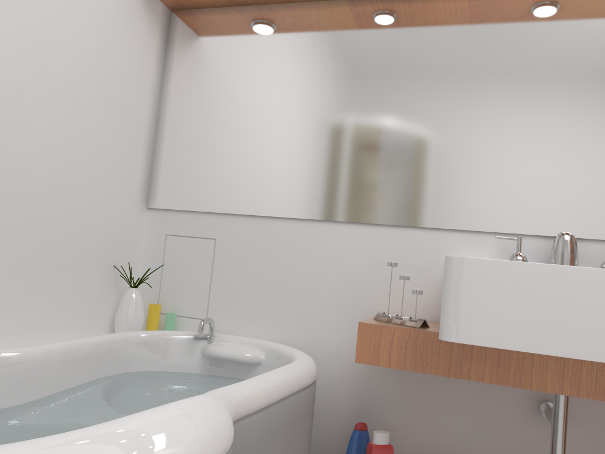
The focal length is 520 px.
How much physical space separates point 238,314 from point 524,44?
146 centimetres

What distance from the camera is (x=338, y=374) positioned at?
76.6 inches

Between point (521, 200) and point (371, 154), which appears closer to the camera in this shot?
point (521, 200)

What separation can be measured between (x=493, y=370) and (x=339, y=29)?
1386 millimetres

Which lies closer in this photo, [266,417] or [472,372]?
[266,417]

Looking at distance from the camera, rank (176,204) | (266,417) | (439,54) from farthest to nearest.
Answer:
1. (176,204)
2. (439,54)
3. (266,417)

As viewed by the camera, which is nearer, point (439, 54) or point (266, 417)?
point (266, 417)

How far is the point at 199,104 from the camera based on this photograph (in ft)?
7.33

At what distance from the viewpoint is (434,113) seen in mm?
1928

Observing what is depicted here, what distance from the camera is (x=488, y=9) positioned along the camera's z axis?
191 cm

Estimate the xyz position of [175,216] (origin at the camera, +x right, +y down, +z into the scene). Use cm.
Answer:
(-54, -4, 222)

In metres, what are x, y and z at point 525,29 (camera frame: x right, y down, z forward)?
(0.79, -0.70, 1.86)

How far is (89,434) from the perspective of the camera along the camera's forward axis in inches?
22.5

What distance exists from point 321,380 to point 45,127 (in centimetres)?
130

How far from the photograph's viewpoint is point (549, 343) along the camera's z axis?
1.25 metres

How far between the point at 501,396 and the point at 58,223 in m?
1.62

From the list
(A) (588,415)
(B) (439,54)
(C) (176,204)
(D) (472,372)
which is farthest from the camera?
(C) (176,204)

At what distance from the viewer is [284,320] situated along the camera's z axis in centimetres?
203

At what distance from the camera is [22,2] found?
1.59 metres

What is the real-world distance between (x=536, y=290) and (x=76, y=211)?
151 cm

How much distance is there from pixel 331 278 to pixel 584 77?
1.12 m

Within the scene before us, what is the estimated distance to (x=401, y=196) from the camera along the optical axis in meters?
1.93

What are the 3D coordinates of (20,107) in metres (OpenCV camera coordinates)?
(-0.86, -0.36, 1.61)
